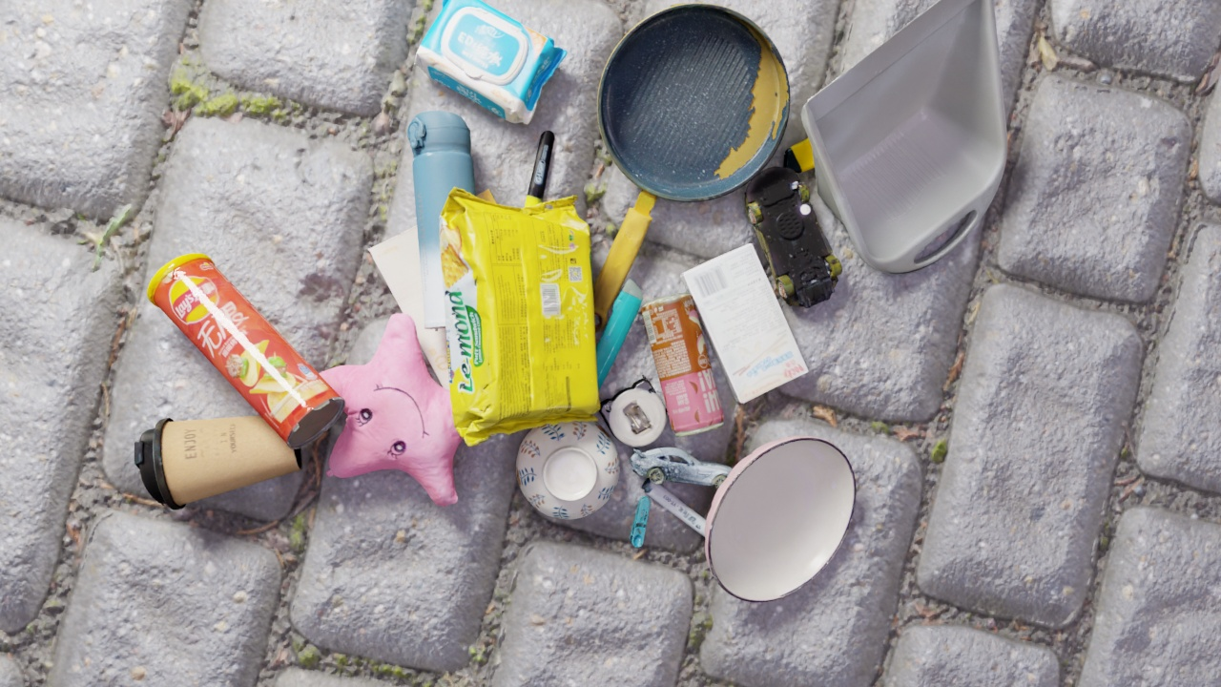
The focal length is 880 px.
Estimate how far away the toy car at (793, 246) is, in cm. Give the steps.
Opposite edges: (761, 174), (819, 303)
Real size across the view ~ 15.4 cm
Apparent size = sqrt((819 - 761)**2 + (303 - 174)**2) = 141 px
Depth = focal length * real size / apparent size = 880 * 15.4 / 141 = 96.1 cm
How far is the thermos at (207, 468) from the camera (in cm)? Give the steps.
Opposite edges: (152, 497), (298, 451)
Real size across the view ~ 15.6 cm
Apparent size = sqrt((298 - 152)**2 + (497 - 451)**2) = 153 px
Depth = focal length * real size / apparent size = 880 * 15.6 / 153 = 89.7 cm
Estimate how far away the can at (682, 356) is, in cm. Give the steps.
Opposite edges: (664, 298), (700, 433)
Real size across the view ~ 14.9 cm
Apparent size = sqrt((700 - 664)**2 + (433 - 298)**2) = 140 px
Depth = focal length * real size / apparent size = 880 * 14.9 / 140 = 93.7 cm
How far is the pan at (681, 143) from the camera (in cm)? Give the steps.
Opposite edges: (733, 11), (599, 327)
Real size across the view ~ 36.1 cm
Apparent size = sqrt((733 - 599)**2 + (327 - 11)**2) = 343 px
Depth = focal length * real size / apparent size = 880 * 36.1 / 343 = 92.6 cm
